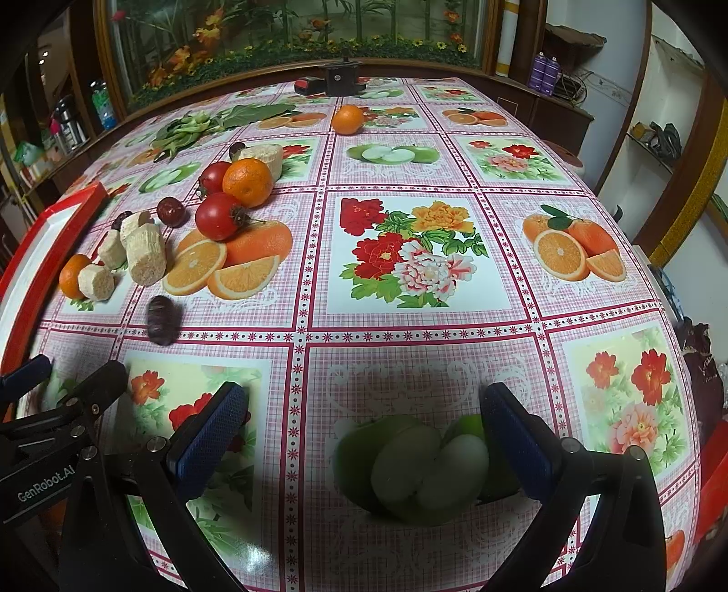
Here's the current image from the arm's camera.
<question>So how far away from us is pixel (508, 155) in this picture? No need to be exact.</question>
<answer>It's 9 in away.</answer>
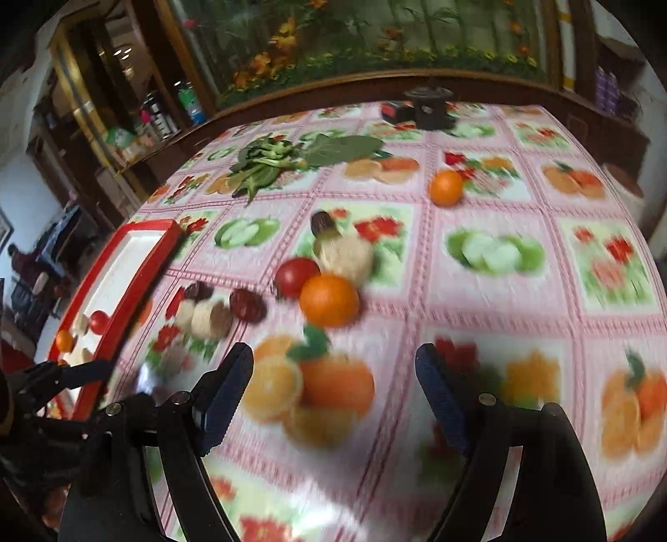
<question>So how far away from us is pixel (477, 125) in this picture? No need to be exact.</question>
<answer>It's 12 in away.</answer>
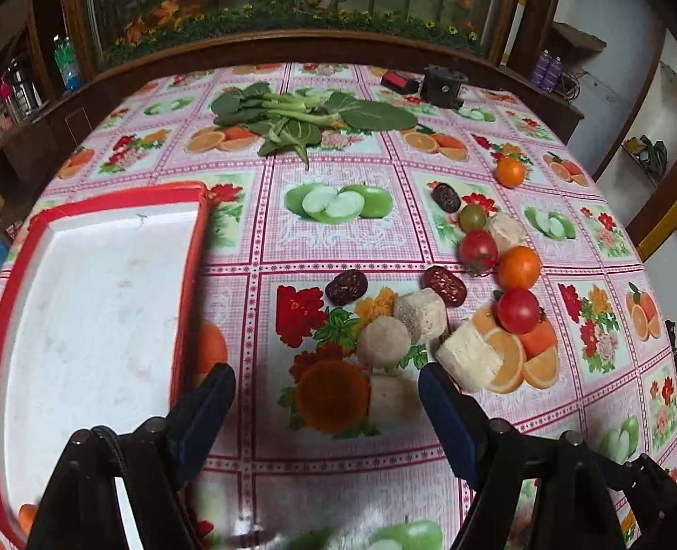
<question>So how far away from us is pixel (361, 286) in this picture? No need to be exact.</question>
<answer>It's 7 in away.</answer>
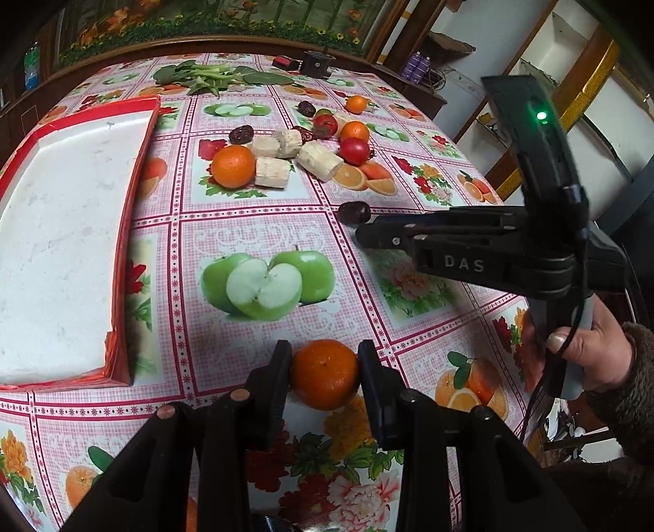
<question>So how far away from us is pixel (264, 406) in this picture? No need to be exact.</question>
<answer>It's 3 in away.</answer>
